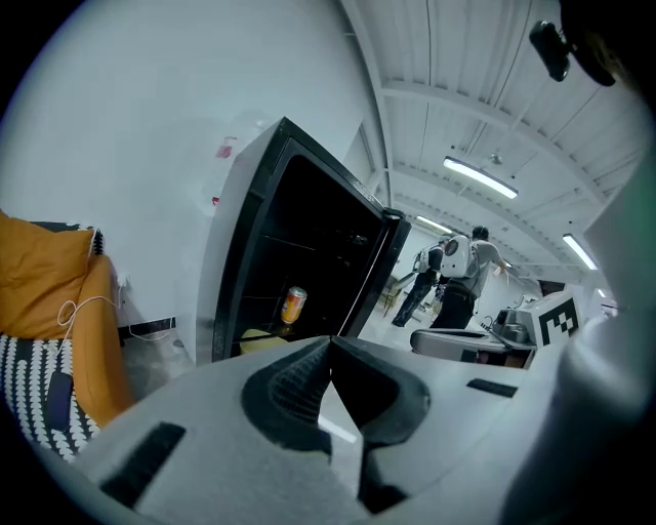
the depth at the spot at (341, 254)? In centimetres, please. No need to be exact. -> 48
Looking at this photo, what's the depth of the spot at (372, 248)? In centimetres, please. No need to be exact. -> 43
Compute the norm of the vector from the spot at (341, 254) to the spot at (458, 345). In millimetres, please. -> 389
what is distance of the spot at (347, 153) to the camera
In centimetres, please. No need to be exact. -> 206
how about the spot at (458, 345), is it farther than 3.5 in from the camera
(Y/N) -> Y.
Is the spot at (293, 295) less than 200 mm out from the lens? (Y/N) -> N.
